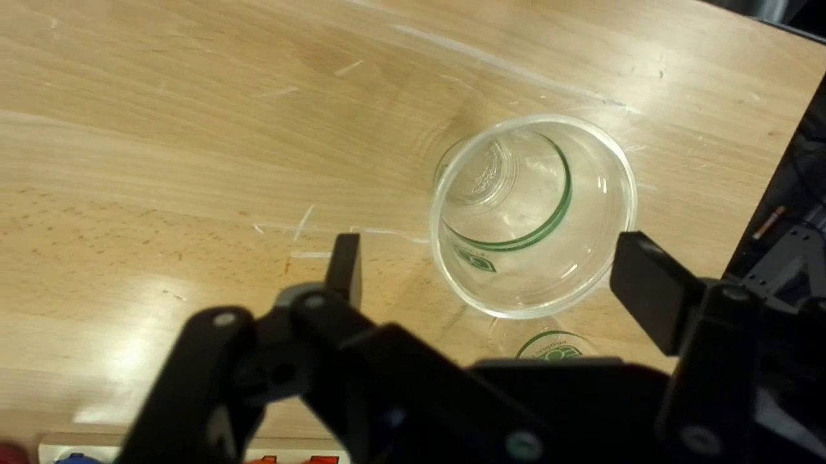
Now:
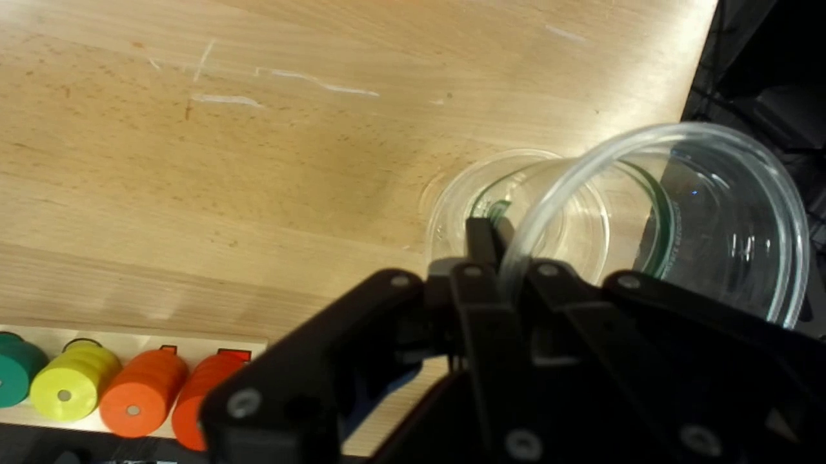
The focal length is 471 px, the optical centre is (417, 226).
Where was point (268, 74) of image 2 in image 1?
[361, 232]
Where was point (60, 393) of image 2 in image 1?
out of view
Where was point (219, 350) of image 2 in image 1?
[312, 457]
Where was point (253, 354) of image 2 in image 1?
[339, 458]
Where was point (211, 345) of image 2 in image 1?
[305, 453]
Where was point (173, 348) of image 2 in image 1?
[273, 458]
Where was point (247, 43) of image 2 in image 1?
[343, 207]
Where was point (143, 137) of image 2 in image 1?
[247, 290]
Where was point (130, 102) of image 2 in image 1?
[236, 261]
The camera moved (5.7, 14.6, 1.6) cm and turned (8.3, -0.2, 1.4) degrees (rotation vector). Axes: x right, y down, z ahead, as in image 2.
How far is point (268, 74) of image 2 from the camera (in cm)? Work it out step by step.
Same point in image 1: (361, 232)
Lens distortion: small
Corrected for the turn = (361, 232) rotated by (-8.3, 0.2, -1.4) degrees = (363, 302)
Disparity in y = 302 − 74 = 228 px
Pixels from centre = 302 − 226 = 76 px
Depth = (focal length × move down − pixels from centre × move ahead) / disparity = (471 × 14.6 − 76 × 1.6) / 228 = (6876.6 − 121.6) / 228 = 6755 / 228 = 29.6 cm
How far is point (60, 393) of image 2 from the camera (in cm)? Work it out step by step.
Same point in image 1: out of view, so can't triangulate
Estimated depth ≈ 27.3 cm
